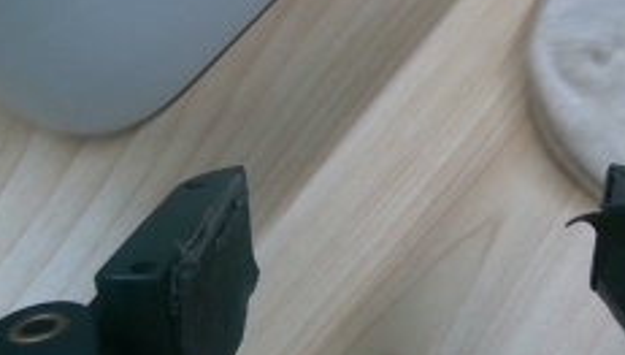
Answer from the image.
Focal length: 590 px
In this photo, of the point at 290,321 and the point at 399,20, the one closer to the camera is the point at 290,321.
The depth of the point at 553,275 is 15.7 centimetres.
Between the point at 399,20 and the point at 442,50, the distance is 1.7 centimetres.
The depth of the point at 507,71 is 18.1 centimetres.
The point at 339,226 lies at roughly 16.4 centimetres from the camera.
